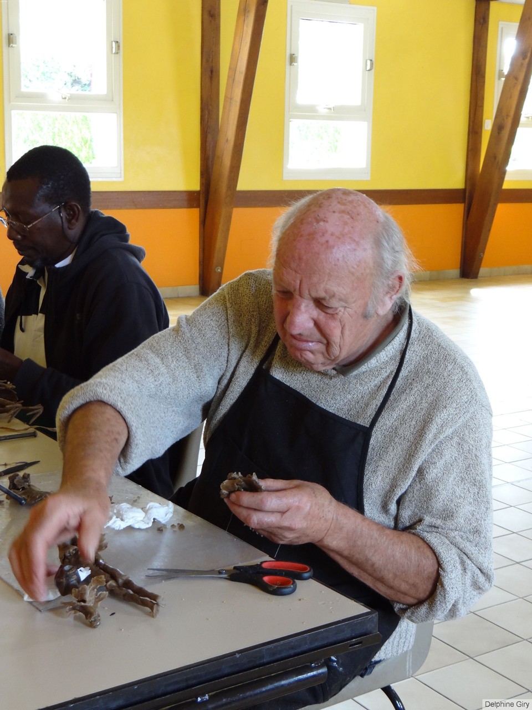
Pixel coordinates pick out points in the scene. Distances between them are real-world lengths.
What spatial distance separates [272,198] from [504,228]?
3.73m

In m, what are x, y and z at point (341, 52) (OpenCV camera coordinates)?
(0.84, -3.36, 9.24)

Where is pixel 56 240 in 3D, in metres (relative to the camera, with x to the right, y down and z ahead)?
(-0.65, -0.35, 2.57)

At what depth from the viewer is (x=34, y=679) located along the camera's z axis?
0.99 meters

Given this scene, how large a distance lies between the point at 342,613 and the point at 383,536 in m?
0.27

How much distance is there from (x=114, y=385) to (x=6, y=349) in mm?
1347

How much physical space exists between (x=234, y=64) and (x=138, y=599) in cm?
747

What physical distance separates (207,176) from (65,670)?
26.1 ft

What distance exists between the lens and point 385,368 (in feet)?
5.26

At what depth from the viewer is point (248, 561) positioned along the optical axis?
1363 mm

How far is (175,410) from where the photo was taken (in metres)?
1.77

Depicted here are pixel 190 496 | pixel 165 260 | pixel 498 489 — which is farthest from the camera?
pixel 165 260

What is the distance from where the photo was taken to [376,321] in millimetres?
1611

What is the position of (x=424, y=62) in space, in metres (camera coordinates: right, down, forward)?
(1.89, -3.48, 9.90)

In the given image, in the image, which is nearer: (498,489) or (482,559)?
(482,559)

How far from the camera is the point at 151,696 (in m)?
1.00

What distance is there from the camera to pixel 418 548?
1.43 meters

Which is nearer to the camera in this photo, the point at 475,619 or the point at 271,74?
the point at 475,619

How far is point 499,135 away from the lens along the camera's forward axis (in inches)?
389

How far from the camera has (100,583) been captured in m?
1.19

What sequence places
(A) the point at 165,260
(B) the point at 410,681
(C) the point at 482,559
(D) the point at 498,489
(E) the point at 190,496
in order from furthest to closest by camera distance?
(A) the point at 165,260 → (D) the point at 498,489 → (B) the point at 410,681 → (E) the point at 190,496 → (C) the point at 482,559

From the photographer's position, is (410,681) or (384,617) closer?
(384,617)

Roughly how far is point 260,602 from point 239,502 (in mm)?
168
